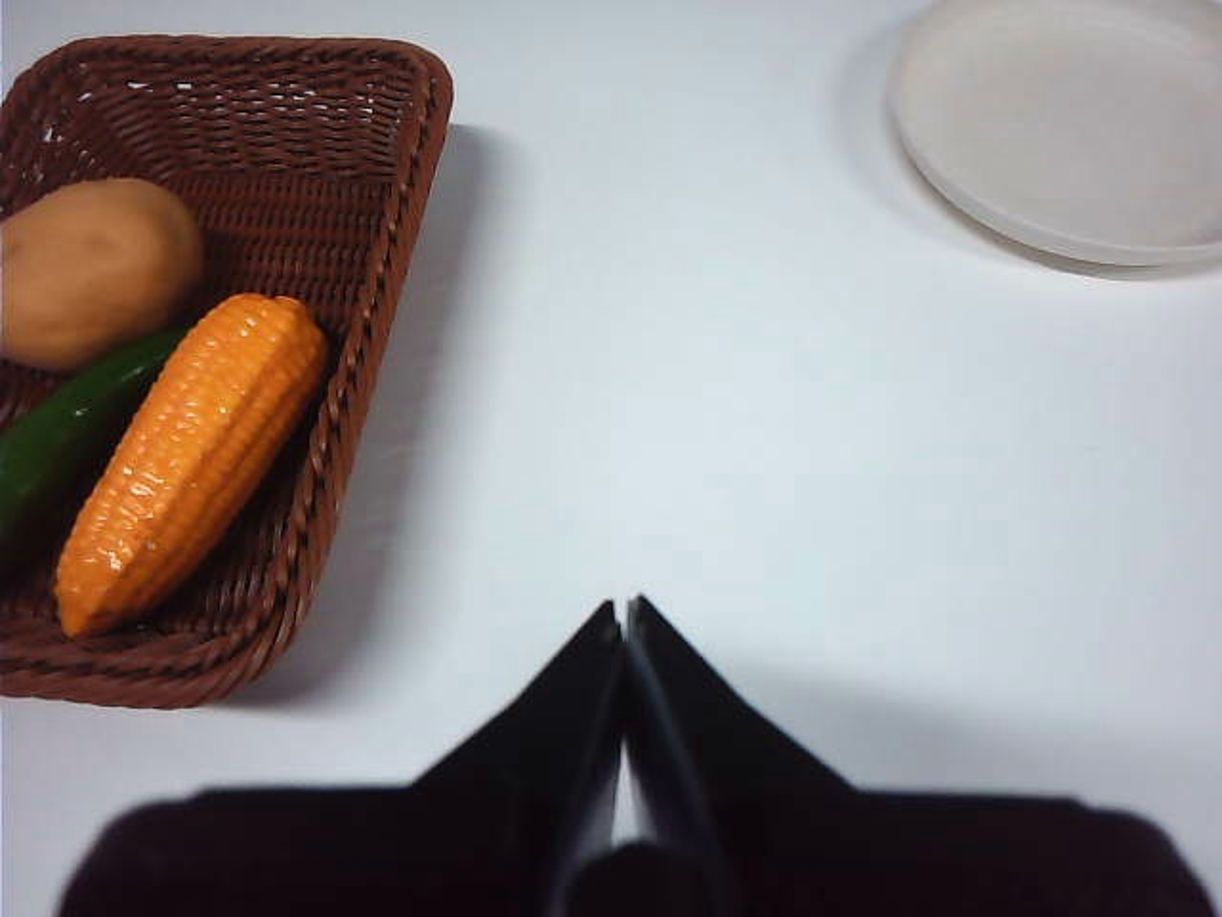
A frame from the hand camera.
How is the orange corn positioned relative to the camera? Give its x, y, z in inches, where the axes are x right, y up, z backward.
(-5.4, 0.5, -11.4)
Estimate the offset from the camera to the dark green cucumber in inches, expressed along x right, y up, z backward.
(-7.7, 0.2, -11.8)
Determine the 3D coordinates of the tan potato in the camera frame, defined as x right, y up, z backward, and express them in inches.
(-7.5, 2.9, -12.5)
